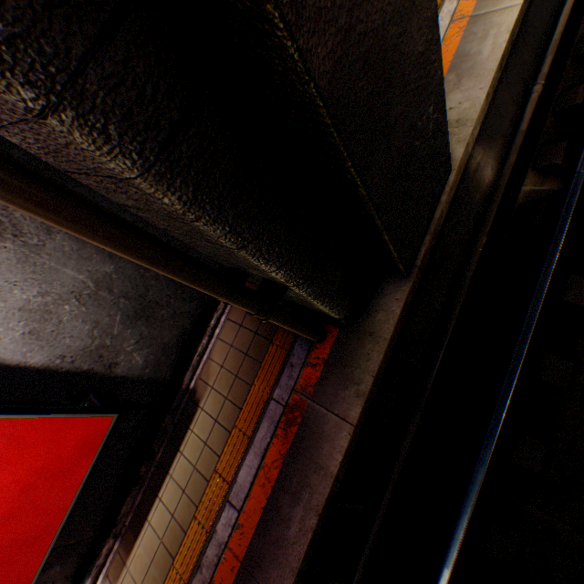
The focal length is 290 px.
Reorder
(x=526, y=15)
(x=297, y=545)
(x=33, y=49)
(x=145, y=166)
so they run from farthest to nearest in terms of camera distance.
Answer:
(x=526, y=15)
(x=297, y=545)
(x=145, y=166)
(x=33, y=49)

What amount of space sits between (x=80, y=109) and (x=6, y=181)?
441mm

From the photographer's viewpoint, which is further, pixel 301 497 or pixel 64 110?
pixel 301 497

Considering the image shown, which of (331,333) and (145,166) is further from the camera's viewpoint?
(331,333)

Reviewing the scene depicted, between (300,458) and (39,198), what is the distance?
346cm

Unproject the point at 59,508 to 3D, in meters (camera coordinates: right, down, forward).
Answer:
(-2.46, 2.29, 3.09)

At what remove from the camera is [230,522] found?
364cm

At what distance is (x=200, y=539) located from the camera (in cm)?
375

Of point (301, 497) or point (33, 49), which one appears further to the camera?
point (301, 497)

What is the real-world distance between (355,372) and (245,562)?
2.55 meters

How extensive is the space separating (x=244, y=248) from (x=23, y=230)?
235 cm

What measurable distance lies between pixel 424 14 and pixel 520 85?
12.5 feet

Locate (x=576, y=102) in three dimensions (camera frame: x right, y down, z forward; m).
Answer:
(4.13, -2.75, 4.24)

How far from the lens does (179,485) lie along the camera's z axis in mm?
4191

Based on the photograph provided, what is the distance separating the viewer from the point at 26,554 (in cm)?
296

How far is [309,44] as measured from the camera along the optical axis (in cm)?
133

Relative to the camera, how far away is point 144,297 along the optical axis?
3883mm

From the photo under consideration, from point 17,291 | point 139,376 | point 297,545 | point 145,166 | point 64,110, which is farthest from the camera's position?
point 139,376

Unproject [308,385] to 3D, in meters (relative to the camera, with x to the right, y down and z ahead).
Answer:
(0.22, 1.19, 3.73)

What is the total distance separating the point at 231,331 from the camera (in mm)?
4660

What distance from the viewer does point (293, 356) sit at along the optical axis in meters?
3.96

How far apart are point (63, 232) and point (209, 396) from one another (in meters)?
2.86

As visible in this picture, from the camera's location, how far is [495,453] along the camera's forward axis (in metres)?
3.44
